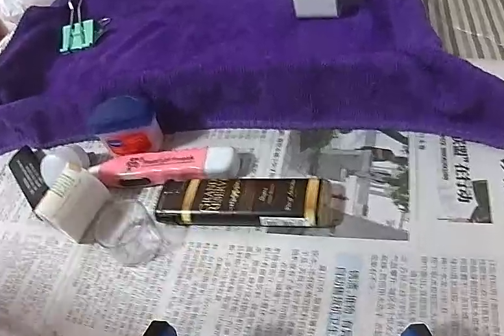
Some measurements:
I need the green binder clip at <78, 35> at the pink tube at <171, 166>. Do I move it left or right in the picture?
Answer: right
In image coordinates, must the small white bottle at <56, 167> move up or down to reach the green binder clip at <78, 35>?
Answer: up
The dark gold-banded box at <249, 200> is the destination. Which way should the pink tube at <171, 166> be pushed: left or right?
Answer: right
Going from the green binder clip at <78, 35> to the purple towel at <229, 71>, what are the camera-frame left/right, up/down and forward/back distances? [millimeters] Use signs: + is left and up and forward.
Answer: -160, -97, -115
